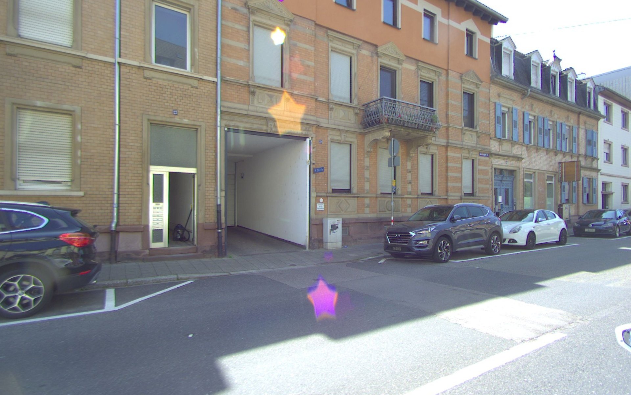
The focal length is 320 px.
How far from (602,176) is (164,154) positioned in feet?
103

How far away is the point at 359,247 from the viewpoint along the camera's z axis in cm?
1139

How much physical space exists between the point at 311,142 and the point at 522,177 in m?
15.1

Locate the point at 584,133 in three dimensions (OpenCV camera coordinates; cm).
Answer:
(1951, -467, 2365)

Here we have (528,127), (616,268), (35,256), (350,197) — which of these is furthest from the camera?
(528,127)

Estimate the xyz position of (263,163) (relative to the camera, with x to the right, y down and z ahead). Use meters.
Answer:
(-2.44, -1.57, 14.49)

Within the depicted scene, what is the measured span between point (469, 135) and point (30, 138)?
16775mm

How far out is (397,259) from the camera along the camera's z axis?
31.0 ft

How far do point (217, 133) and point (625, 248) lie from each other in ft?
46.1

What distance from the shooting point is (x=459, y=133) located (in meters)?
15.9

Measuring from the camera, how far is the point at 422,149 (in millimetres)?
14643

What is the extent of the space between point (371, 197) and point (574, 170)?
19.0m

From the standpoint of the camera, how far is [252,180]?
15.5 meters

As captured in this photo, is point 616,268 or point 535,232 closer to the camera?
point 616,268

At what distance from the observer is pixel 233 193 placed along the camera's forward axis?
17859mm

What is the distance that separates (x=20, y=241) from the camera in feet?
14.9

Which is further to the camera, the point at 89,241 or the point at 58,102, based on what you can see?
the point at 58,102

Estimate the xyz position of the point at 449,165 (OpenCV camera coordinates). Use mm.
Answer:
(6276, -1606, 15494)

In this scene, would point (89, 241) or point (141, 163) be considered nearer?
point (89, 241)

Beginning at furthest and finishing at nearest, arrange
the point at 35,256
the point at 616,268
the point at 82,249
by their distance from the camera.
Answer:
the point at 616,268 > the point at 82,249 > the point at 35,256

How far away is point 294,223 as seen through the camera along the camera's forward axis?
38.9 feet

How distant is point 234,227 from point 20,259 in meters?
11.8

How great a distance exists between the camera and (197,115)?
9229 millimetres
